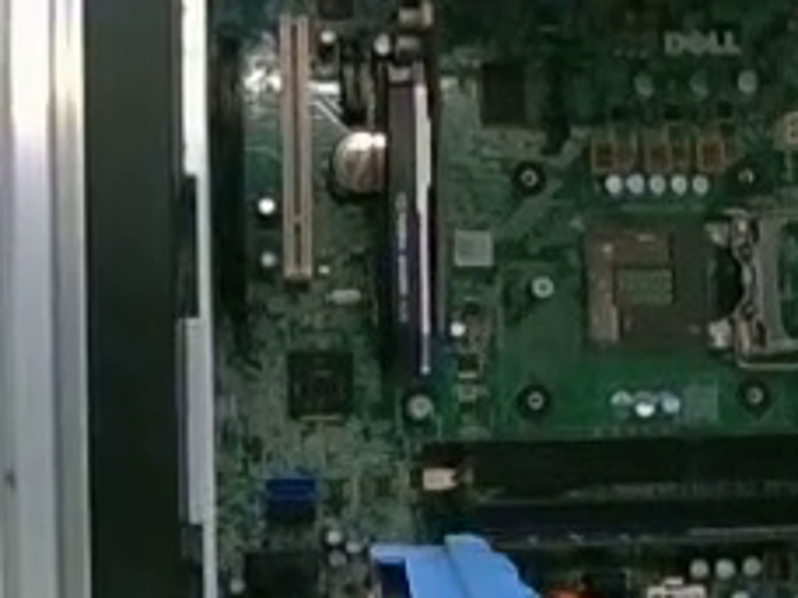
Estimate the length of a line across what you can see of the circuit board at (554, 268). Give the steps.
True size ≈ 19.5 cm
Edges: (547, 581), (560, 4)
Apparent size = √((560 - 547)² + (581 - 4)²) = 577 px
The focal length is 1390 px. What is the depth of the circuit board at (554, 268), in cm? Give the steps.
Depth = focal length × true size / apparent size = 1390 × 19.5 / 577 = 47.0 cm
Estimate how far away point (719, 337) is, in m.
0.470
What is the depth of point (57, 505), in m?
0.473
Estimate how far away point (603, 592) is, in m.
0.445
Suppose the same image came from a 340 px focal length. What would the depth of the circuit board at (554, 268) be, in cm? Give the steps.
Depth = focal length × true size / apparent size = 340 × 19.5 / 577 = 11.5 cm
